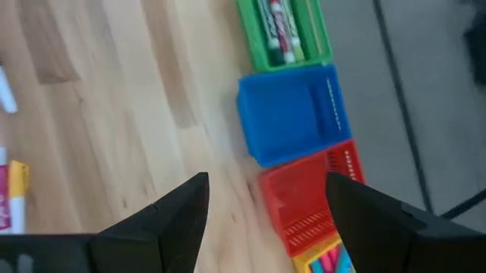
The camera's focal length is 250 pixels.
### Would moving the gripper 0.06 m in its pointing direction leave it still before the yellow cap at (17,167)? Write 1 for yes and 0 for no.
1

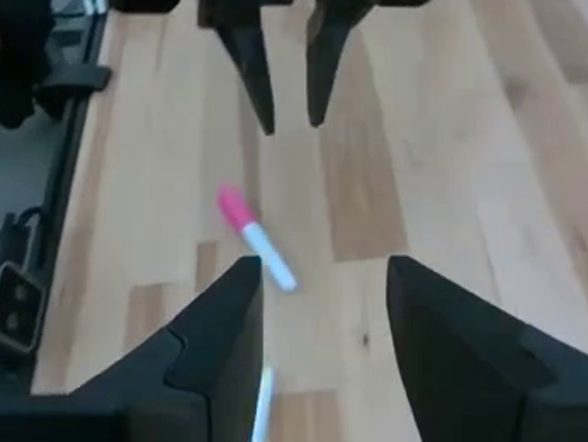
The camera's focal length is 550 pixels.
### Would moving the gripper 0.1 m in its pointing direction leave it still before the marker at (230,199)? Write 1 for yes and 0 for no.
1

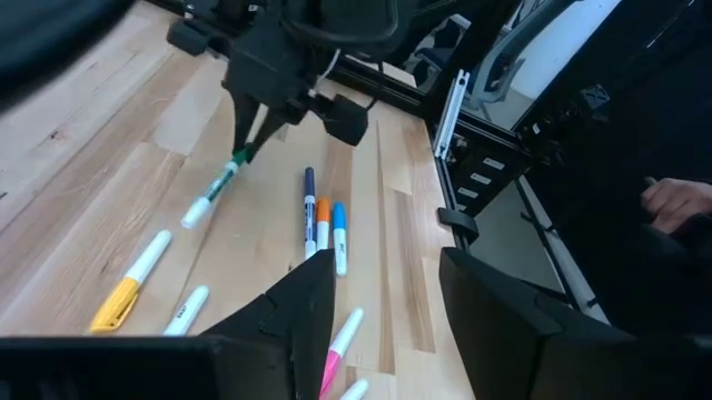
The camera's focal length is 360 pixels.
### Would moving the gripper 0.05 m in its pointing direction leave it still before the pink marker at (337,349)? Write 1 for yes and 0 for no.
1

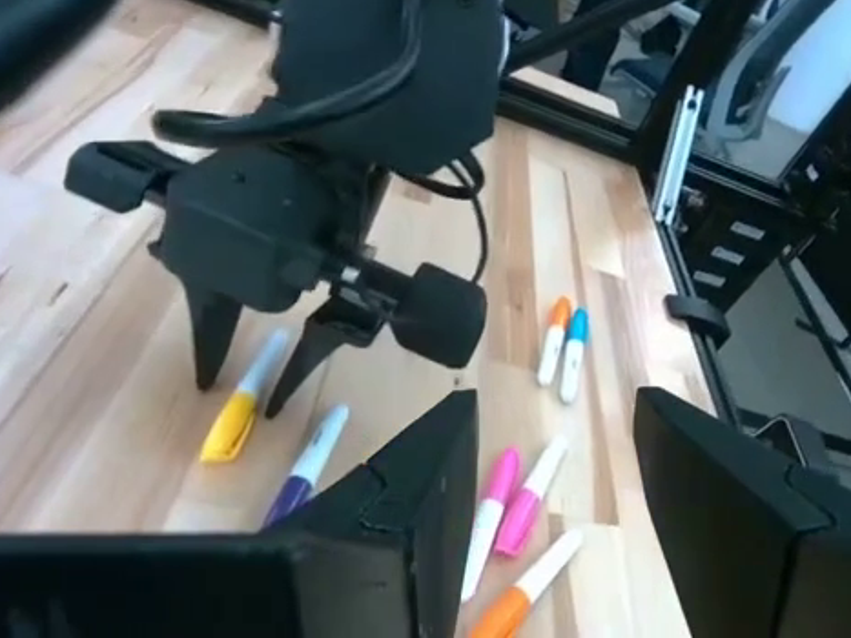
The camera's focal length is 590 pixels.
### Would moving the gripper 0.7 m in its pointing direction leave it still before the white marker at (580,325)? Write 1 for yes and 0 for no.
0

